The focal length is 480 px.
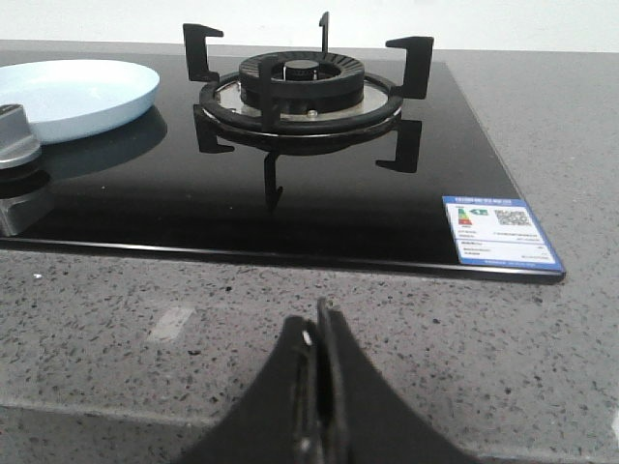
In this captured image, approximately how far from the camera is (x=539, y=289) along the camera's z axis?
220 mm

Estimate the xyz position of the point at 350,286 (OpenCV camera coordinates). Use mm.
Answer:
(21, 31, 221)

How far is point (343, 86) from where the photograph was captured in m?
0.38

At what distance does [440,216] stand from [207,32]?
10.87 inches

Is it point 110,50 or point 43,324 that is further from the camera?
point 110,50

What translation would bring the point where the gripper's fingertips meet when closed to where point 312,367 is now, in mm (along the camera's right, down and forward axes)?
(-2, -5, -28)

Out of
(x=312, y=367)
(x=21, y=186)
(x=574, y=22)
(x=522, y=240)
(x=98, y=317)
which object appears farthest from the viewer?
(x=574, y=22)

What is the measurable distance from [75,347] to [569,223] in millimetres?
256

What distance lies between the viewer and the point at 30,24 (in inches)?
27.36

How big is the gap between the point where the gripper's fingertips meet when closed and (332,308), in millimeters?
92

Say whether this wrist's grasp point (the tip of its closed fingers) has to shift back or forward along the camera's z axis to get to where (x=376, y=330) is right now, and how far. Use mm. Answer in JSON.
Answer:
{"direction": "forward", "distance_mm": 81}

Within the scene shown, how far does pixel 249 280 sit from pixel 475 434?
114mm

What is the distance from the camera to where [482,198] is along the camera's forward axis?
0.910 ft

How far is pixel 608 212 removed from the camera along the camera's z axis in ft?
0.92

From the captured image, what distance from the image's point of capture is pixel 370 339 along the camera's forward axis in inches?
7.60

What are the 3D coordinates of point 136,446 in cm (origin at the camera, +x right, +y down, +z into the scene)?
(-5.5, 7.3, 15.5)

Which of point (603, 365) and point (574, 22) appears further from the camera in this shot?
point (574, 22)

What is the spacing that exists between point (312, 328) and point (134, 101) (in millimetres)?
324

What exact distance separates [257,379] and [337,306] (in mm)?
127

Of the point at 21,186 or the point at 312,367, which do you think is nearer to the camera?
the point at 312,367

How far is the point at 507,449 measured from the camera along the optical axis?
154 mm

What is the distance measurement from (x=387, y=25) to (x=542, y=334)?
0.55 meters

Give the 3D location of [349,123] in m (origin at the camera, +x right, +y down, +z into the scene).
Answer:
(0.033, -0.074, 0.361)

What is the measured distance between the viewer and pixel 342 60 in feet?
1.44

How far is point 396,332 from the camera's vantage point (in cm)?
19.7

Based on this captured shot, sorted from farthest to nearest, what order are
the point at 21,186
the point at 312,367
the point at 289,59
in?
1. the point at 289,59
2. the point at 21,186
3. the point at 312,367

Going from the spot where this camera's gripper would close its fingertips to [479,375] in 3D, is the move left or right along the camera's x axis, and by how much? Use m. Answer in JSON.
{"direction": "right", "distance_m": 0.061}
